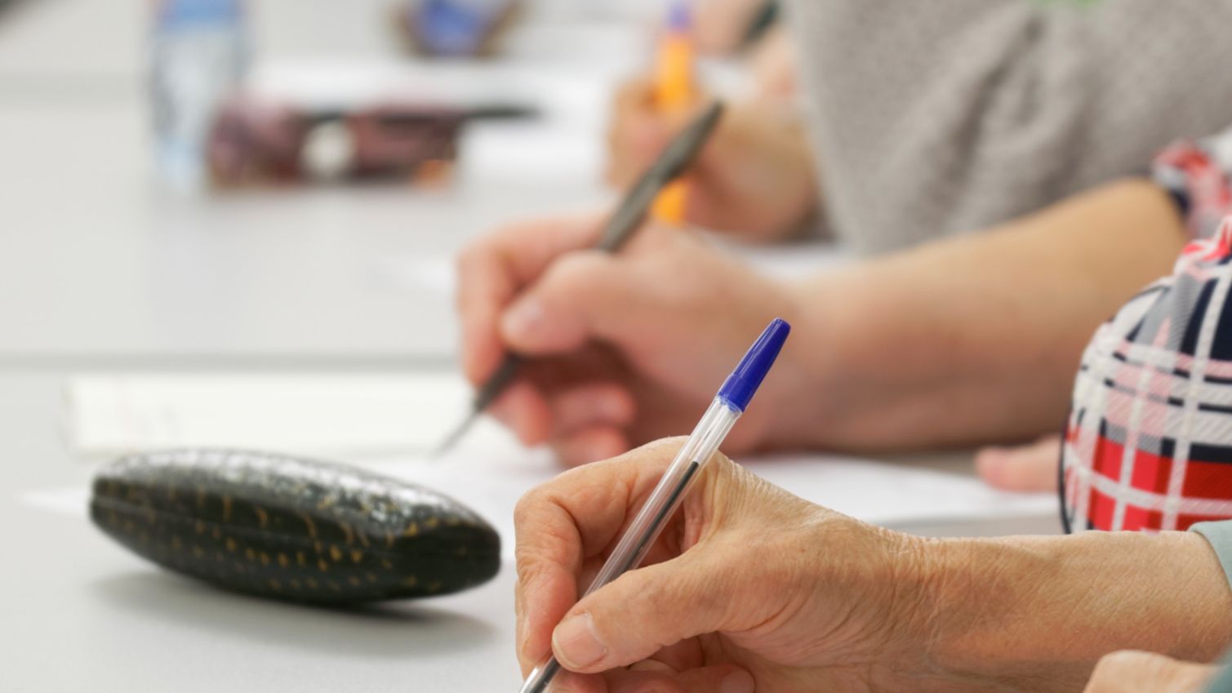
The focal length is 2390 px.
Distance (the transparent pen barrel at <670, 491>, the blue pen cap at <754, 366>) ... 4.4 cm.
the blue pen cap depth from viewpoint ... 70.2 cm.
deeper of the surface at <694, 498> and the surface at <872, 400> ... The surface at <872, 400>.
